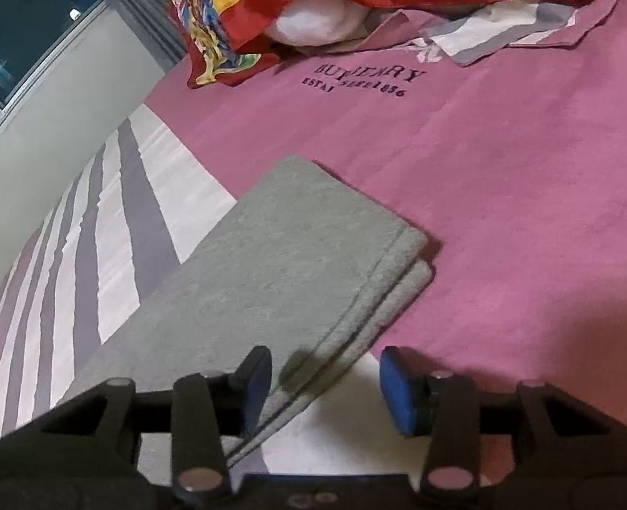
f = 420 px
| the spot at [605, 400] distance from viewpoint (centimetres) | 10 |
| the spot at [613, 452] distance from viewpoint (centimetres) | 5 |
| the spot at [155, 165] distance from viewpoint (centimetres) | 51 |
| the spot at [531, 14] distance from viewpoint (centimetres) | 23 |
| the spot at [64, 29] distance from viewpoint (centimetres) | 151 |
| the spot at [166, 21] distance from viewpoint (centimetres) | 156 |
